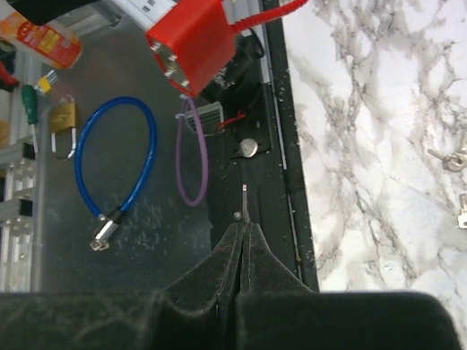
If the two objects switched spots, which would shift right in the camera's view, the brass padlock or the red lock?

the brass padlock

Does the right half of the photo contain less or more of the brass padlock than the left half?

less

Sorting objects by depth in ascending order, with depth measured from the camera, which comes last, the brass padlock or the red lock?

the brass padlock

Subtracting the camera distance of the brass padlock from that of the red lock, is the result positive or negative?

negative

